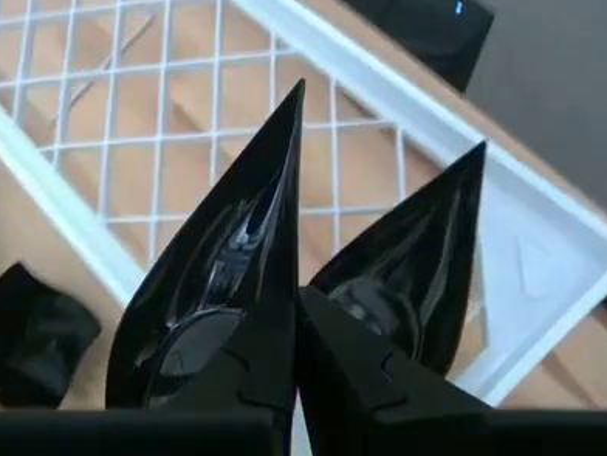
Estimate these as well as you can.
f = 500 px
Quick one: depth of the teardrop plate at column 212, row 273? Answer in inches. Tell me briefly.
From the lens, the teardrop plate at column 212, row 273 is about 4.8 in away.

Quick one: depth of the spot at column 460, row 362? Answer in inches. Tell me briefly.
From the lens, the spot at column 460, row 362 is about 7.0 in away.

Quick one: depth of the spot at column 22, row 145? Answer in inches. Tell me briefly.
From the lens, the spot at column 22, row 145 is about 8.6 in away.

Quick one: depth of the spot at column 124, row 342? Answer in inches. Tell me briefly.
From the lens, the spot at column 124, row 342 is about 4.8 in away.

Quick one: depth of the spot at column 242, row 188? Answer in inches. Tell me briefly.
From the lens, the spot at column 242, row 188 is about 4.9 in away.

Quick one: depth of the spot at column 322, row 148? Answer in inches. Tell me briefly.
From the lens, the spot at column 322, row 148 is about 7.7 in away.

